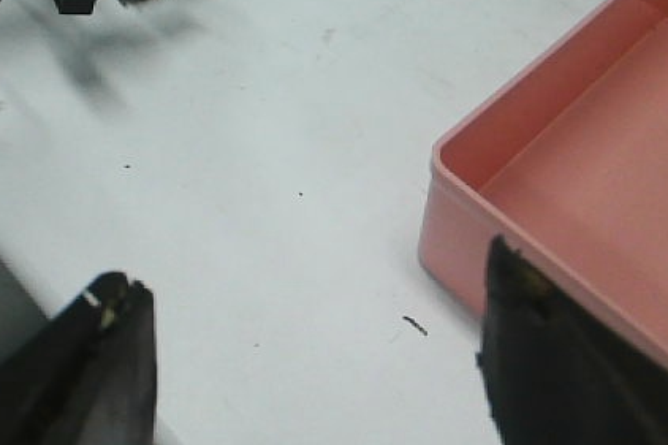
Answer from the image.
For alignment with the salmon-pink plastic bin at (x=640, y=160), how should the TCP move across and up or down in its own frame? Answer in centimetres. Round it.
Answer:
right by 21 centimetres / down by 13 centimetres
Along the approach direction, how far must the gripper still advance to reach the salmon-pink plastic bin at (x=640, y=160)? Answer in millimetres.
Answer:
roughly 361 millimetres
